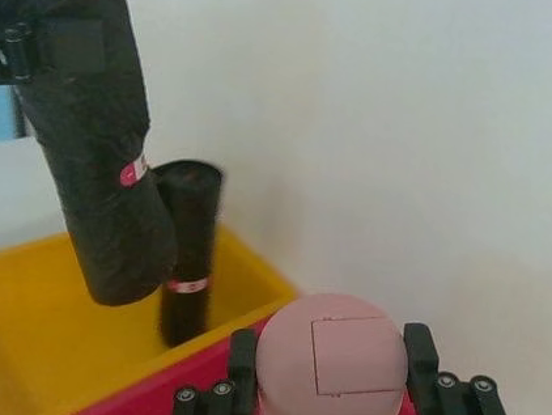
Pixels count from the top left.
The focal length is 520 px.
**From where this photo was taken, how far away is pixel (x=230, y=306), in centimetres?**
48.3 centimetres

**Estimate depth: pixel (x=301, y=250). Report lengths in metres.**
0.429 metres

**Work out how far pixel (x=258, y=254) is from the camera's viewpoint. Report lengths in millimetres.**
476 millimetres

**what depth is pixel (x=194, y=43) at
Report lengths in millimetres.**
477 millimetres

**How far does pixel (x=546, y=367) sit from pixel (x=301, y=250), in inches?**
8.1 inches

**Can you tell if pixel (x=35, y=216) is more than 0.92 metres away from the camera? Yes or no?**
No

